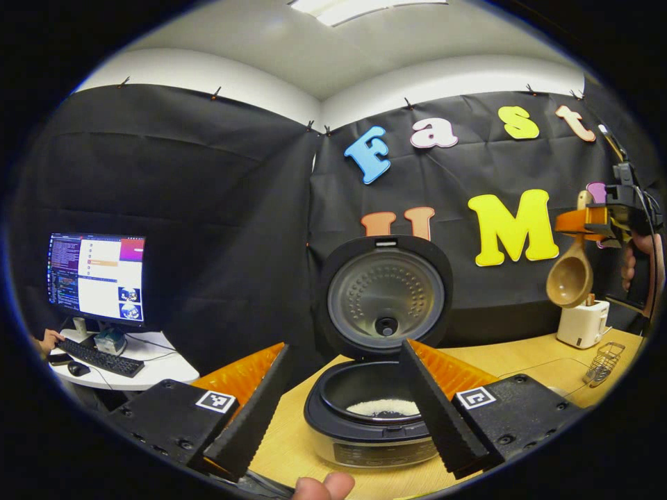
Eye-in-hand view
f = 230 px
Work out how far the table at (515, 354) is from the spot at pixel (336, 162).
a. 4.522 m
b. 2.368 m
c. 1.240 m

c. 1.240 m

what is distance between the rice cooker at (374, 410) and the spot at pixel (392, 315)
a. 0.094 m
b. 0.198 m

b. 0.198 m

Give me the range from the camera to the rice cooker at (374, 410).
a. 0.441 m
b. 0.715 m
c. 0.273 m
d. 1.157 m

c. 0.273 m

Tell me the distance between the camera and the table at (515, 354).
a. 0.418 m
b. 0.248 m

a. 0.418 m

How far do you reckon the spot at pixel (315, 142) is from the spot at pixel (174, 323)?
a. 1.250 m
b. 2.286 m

a. 1.250 m

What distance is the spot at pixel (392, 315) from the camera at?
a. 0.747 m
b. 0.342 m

b. 0.342 m

